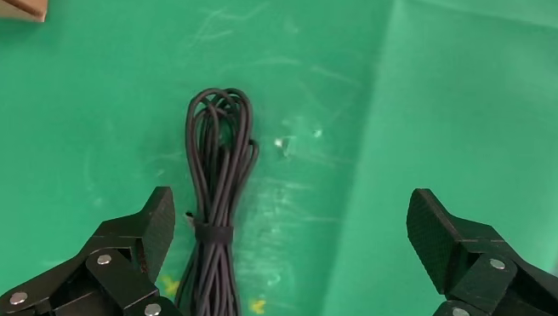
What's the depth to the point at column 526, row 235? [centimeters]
Its depth is about 26.7 cm.

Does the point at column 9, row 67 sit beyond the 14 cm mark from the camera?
Yes.

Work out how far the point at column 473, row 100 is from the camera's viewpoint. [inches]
I'd estimate 10.3 in.

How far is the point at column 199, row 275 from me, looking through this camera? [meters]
I'd estimate 0.250 m.

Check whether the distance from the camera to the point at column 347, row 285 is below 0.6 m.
Yes.

